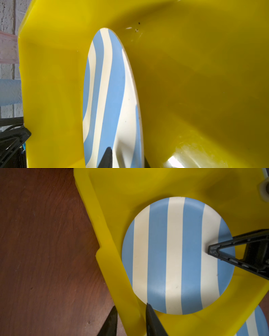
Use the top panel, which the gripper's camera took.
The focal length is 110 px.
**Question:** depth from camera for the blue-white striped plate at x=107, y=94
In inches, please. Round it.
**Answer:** ~5 inches.

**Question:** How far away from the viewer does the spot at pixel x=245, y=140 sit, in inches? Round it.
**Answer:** ~4 inches.

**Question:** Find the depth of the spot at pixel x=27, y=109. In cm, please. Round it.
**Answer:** ~17 centimeters.

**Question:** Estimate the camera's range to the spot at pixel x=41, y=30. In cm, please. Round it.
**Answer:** ~14 centimeters.

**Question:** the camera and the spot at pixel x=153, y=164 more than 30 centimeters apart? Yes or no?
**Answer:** No.

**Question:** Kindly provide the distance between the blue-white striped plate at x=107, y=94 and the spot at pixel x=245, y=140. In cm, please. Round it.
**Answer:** ~12 centimeters.

